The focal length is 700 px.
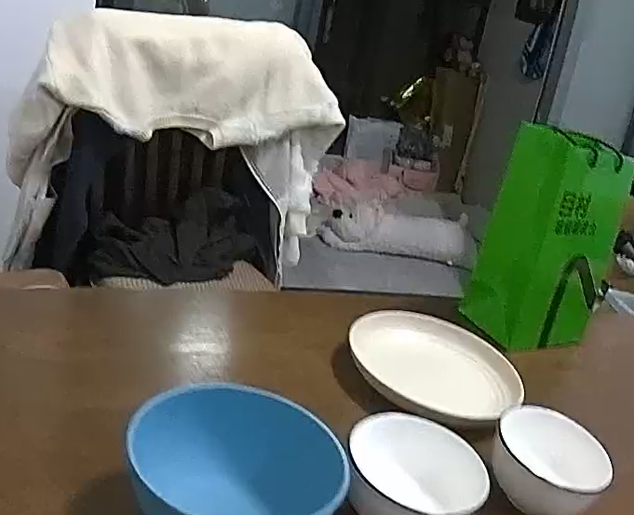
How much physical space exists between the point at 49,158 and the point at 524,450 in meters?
1.075

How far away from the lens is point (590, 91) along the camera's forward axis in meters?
2.684

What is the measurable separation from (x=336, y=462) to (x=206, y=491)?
0.100 metres

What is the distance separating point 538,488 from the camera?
0.527 metres

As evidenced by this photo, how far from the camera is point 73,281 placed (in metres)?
1.387

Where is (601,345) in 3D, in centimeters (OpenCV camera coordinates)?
(42.5, 11.1, 97.0)

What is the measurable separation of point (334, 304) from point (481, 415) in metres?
0.240

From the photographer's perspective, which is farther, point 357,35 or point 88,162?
point 357,35

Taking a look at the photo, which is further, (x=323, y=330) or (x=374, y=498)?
(x=323, y=330)

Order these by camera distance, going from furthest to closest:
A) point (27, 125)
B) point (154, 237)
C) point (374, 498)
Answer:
point (154, 237) > point (27, 125) > point (374, 498)

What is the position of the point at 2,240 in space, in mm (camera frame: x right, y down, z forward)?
(-834, -69, 1742)

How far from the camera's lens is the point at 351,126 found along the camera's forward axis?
406.9 centimetres

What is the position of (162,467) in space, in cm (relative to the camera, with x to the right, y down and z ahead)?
(-10.6, 14.5, 45.9)

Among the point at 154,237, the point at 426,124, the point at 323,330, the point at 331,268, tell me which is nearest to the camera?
the point at 323,330

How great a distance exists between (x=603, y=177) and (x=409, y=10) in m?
3.574

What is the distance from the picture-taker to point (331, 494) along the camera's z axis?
44.1 centimetres

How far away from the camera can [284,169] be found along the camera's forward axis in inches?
60.59

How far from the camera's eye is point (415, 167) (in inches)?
164.72

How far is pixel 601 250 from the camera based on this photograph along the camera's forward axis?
2.925 ft

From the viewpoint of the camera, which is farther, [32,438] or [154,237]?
[154,237]

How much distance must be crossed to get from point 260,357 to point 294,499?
0.770 ft

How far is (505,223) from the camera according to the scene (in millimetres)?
858

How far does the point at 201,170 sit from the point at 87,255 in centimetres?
31.0
